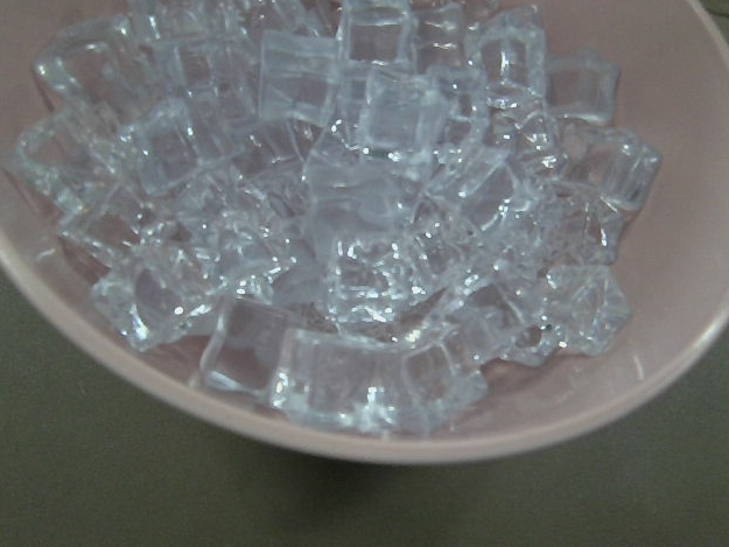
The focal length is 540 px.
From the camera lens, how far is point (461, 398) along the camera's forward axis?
0.451ft

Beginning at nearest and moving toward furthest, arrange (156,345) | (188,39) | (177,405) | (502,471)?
(177,405) < (156,345) < (188,39) < (502,471)

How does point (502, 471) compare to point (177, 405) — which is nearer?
point (177, 405)

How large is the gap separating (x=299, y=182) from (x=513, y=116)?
0.08 meters

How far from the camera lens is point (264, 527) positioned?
0.17m

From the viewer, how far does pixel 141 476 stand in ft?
0.57

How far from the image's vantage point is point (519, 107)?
0.619ft

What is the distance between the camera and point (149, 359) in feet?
0.33

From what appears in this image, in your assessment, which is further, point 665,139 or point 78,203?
point 665,139

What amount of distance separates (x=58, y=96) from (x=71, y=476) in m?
0.11

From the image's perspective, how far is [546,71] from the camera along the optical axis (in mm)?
197

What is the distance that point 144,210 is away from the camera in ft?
0.47

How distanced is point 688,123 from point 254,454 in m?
0.18

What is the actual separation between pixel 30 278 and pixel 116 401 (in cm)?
9.8

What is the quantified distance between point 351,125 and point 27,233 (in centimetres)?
10.1

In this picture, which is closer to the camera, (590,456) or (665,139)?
(665,139)

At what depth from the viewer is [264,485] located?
0.18 meters

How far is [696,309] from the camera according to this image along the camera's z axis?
0.14 metres

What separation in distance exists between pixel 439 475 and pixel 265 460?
6.1cm

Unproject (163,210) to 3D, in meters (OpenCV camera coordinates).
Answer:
(-0.054, -0.017, 0.147)

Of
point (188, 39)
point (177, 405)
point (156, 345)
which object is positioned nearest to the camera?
point (177, 405)

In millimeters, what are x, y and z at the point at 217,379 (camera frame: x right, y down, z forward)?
(-35, 25, 129)

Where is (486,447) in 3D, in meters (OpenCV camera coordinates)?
(0.022, 0.031, 0.097)
